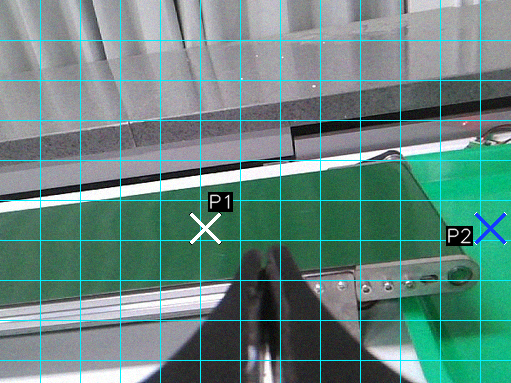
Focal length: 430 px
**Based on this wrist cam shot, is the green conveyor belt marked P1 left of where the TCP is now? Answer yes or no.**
yes

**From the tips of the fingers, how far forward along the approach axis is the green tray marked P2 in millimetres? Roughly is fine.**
271

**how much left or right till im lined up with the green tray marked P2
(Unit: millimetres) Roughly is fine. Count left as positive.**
-215

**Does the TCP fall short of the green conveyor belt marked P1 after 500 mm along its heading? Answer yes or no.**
no

